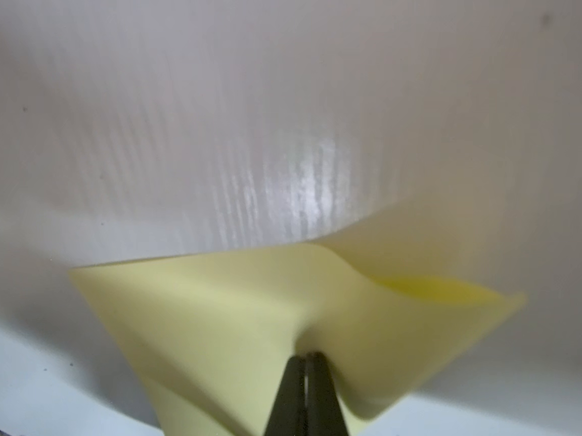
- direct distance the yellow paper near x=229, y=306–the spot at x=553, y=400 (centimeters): 7.9
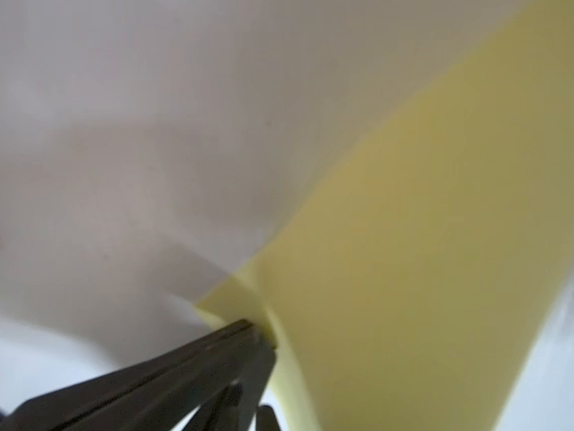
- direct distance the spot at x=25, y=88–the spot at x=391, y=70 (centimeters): 10.9
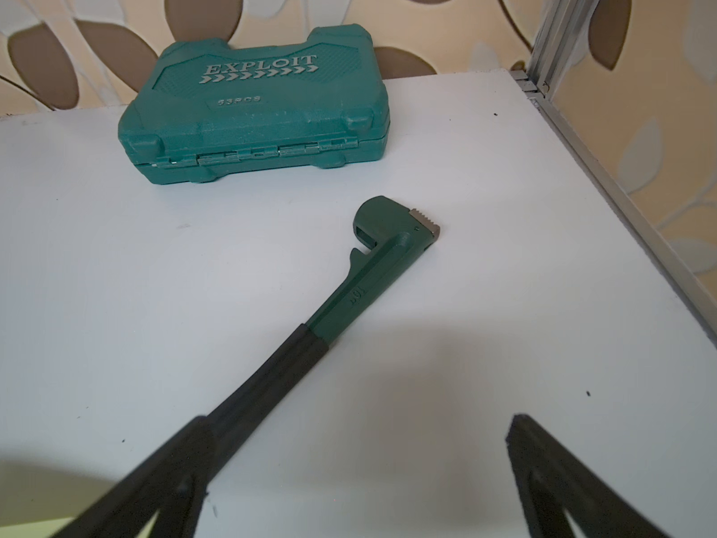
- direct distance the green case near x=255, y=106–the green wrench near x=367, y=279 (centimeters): 18.2
